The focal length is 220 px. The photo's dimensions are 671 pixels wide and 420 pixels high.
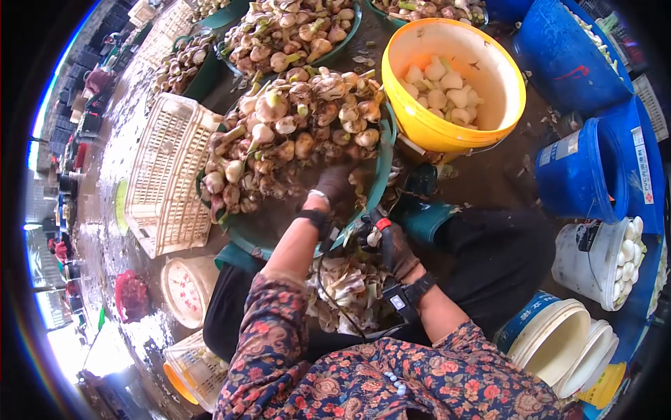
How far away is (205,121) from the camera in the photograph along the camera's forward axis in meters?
0.491

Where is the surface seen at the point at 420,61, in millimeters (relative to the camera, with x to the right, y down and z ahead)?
(176, -400, 449)

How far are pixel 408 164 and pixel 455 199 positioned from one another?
190mm

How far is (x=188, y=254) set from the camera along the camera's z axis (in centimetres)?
78.4

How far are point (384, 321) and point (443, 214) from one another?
1.396ft

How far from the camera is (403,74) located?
463mm

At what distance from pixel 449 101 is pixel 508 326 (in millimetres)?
652

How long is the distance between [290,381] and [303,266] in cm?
19.5

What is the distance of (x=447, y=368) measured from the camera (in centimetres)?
17.6

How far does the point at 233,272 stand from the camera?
46.1 centimetres

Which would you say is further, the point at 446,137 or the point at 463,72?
the point at 463,72

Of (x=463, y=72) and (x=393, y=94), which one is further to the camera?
(x=463, y=72)

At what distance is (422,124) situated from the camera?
0.357m

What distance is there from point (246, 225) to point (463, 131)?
58.6cm

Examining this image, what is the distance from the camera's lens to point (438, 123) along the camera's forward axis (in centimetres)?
31.7

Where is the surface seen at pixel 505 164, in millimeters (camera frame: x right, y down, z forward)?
(506, -159, 573)

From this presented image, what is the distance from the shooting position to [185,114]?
2.151ft

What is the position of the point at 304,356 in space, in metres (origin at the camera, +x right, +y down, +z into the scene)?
(-0.071, 0.206, 0.253)

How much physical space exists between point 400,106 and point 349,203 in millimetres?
269

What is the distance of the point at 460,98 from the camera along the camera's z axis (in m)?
0.455
